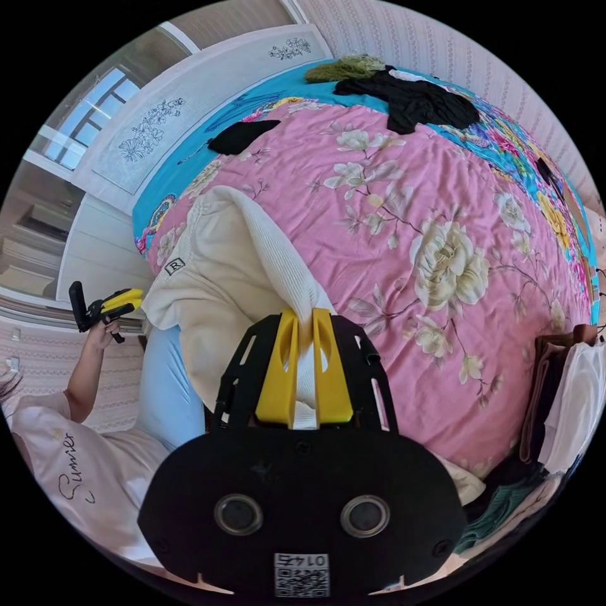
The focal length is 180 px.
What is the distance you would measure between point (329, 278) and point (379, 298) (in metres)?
0.080

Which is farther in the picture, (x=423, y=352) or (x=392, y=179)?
(x=392, y=179)

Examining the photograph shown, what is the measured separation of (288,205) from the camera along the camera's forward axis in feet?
0.981

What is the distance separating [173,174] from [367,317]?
2.890ft

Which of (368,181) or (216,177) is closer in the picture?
(368,181)

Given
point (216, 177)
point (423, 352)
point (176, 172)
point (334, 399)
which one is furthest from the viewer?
point (176, 172)

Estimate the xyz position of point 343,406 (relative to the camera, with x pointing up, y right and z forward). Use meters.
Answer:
(-0.037, 0.015, 0.062)

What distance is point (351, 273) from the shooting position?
0.257 metres

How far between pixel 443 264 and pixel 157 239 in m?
0.721

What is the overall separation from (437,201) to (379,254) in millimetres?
162

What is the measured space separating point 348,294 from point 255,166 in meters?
0.382

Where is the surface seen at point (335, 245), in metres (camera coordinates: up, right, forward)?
(0.103, 0.048, 0.270)

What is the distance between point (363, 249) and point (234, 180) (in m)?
0.361

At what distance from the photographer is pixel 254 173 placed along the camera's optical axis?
333mm

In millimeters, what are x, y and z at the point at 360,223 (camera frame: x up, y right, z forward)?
(143, 91, 266)

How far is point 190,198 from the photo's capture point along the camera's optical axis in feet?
1.275

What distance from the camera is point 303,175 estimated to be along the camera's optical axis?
299 millimetres

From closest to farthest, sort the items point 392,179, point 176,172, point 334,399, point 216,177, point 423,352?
1. point 334,399
2. point 423,352
3. point 392,179
4. point 216,177
5. point 176,172

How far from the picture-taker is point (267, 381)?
0.071 metres

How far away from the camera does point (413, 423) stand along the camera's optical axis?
0.654 feet

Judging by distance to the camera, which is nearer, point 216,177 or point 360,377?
point 360,377

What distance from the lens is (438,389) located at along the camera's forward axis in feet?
0.639

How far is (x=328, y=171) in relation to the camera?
0.287m
